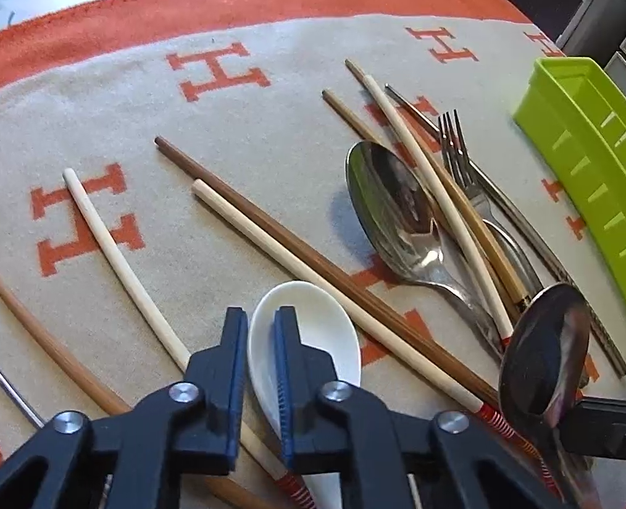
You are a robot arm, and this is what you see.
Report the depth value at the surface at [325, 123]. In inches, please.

7.2

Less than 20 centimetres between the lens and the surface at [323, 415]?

Yes.

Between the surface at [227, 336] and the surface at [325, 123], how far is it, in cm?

12.2

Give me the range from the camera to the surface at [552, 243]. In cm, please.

18.5

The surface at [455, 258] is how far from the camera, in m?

0.166

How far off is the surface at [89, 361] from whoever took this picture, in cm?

11.5

